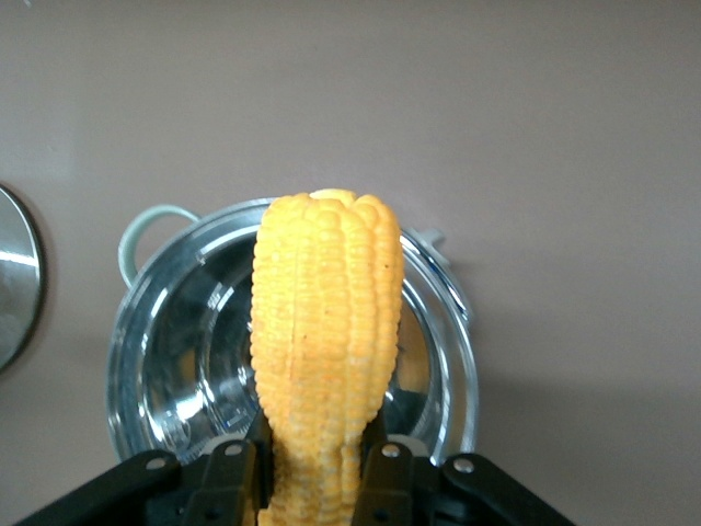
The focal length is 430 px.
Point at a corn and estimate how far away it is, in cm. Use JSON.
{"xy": [330, 260], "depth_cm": 12.4}
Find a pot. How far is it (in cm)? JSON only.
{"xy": [173, 410], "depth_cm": 28.5}
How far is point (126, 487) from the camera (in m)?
0.100
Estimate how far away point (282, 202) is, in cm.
13.4
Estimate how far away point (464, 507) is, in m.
0.100
